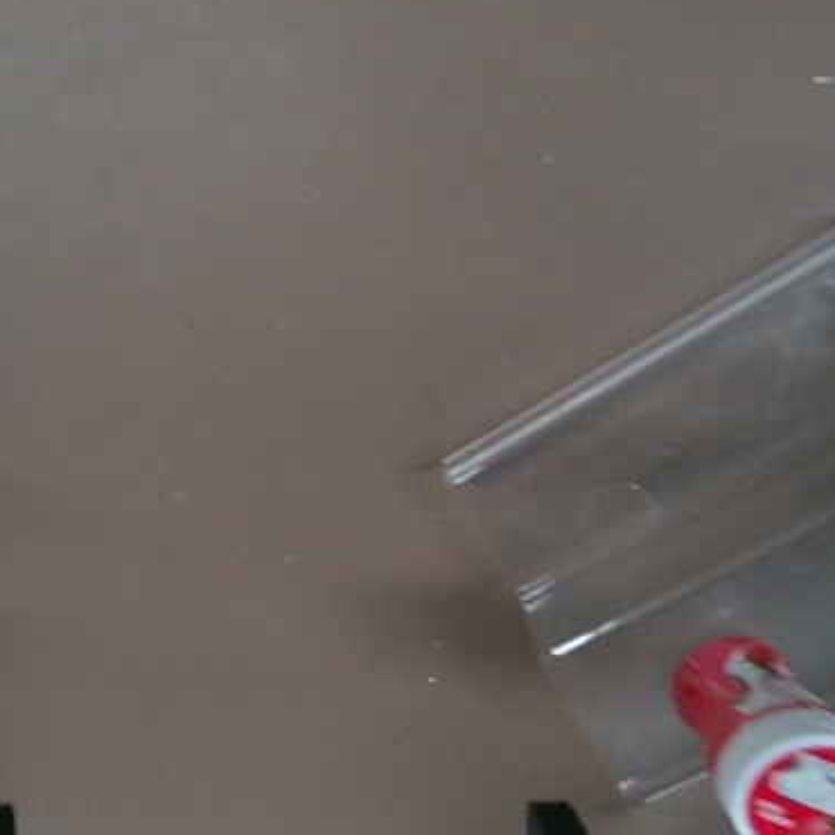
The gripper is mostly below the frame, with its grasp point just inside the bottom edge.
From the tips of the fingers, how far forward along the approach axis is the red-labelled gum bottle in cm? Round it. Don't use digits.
fourteen centimetres

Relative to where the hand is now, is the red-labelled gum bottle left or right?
right

